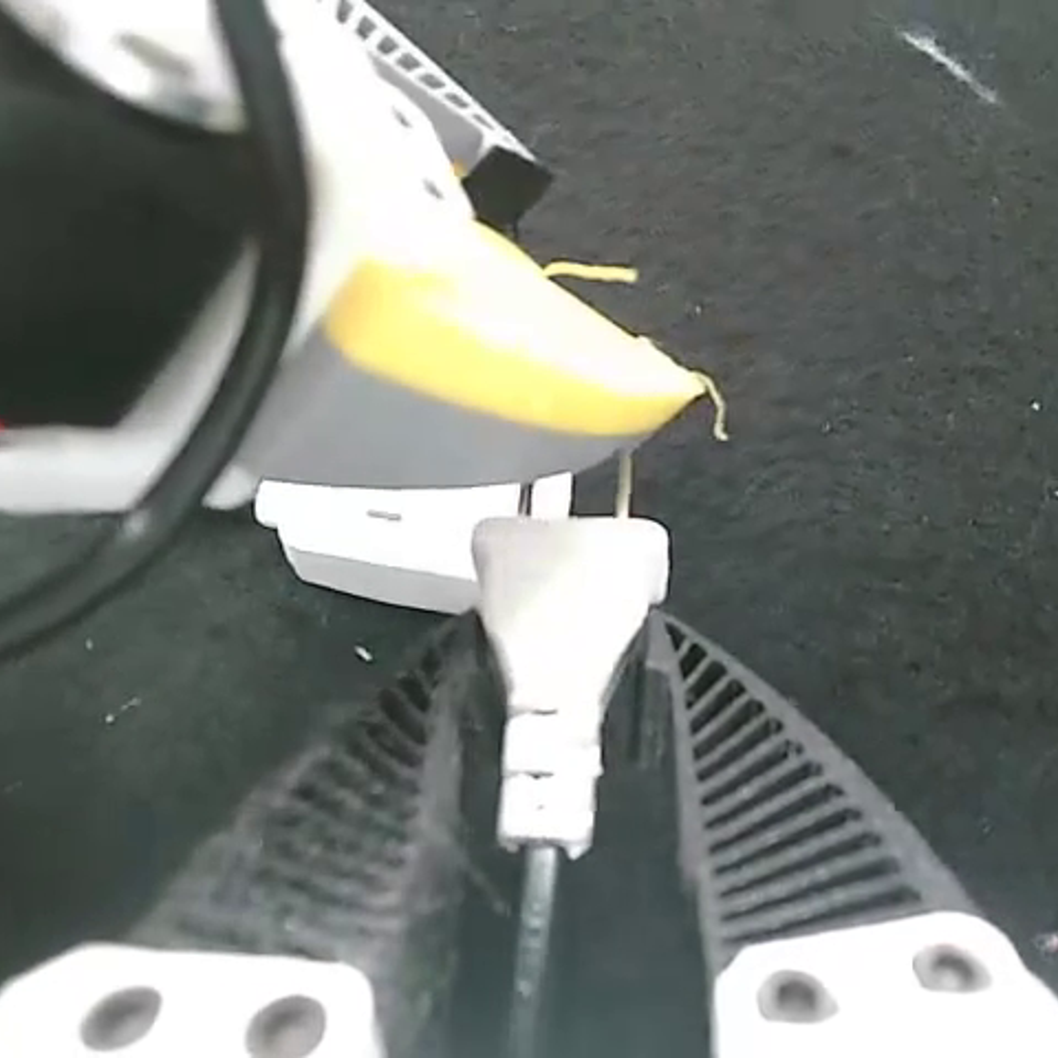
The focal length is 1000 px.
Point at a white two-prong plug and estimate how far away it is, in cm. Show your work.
Location: (565, 598)
Edge pixels: (569, 519), (585, 851)
Apparent size = √((585 - 569)² + (851 - 519)²) = 332 px
Real size ≈ 4.0 cm
Depth = focal length × real size / apparent size = 1000 × 4.0 / 332 = 12.0 cm
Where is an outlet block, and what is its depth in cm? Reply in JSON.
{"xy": [386, 541], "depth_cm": 17.7}
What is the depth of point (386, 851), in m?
0.09
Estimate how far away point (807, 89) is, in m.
0.27
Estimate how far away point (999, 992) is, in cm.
7.3
